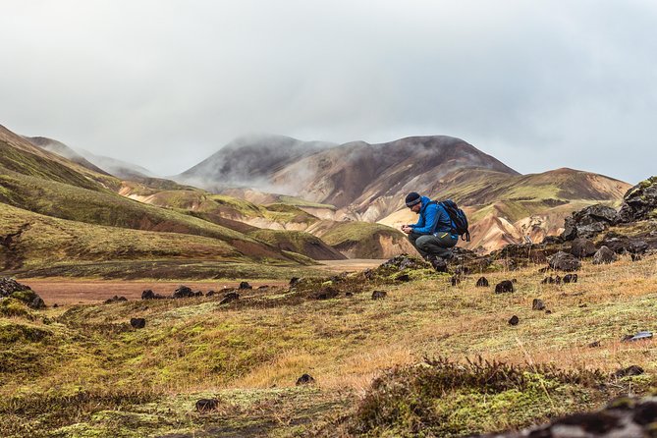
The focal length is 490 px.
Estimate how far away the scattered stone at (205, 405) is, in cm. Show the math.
Edges: (195, 405), (218, 404)
True span ≈ 37.5 cm
Span in the image = √((218 - 195)² + (405 - 404)²) = 23 px
Depth = focal length · true span / span in the image = 490 · 37.5 / 23 = 798.9 cm
